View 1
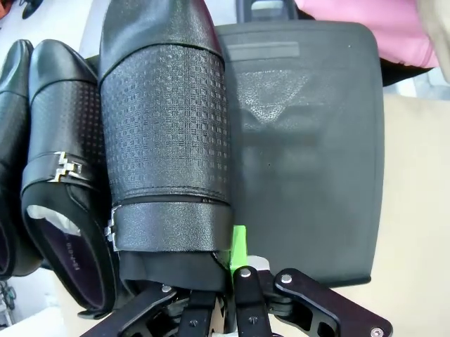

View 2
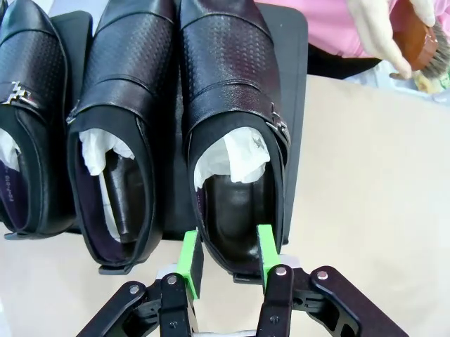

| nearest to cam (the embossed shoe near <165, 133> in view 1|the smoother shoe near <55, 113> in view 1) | The embossed shoe |
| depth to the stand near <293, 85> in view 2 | 237 millimetres |
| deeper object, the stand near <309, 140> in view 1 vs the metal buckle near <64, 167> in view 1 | The stand |
